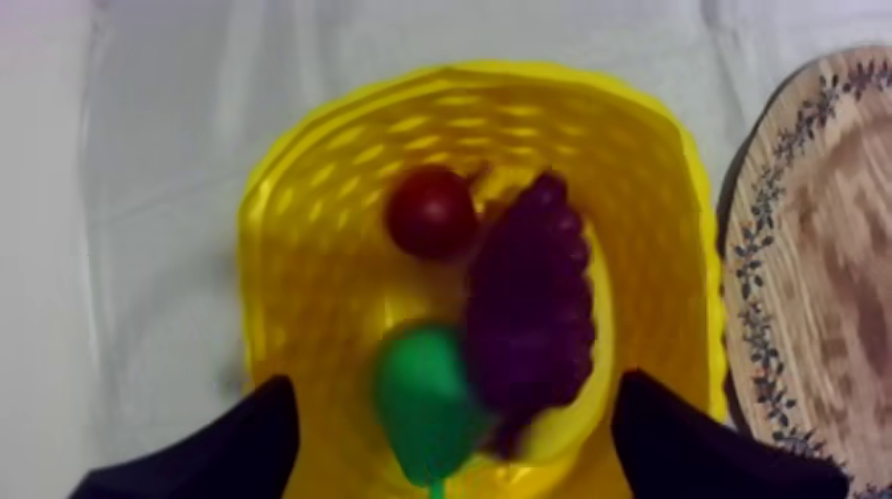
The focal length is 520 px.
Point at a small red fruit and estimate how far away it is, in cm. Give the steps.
Position in the image: (432, 213)
Edge pixels: (418, 167), (441, 261)
Apparent size = sqrt((441 - 418)^2 + (261 - 167)^2) = 97 px
Physical size ≈ 5.1 cm
Distance = focal length * physical size / apparent size = 520 * 5.1 / 97 = 27.3 cm
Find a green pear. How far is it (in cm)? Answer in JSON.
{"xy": [422, 400], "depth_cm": 24.0}
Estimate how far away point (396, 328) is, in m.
0.285
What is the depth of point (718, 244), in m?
0.267
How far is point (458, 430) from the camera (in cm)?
23.6
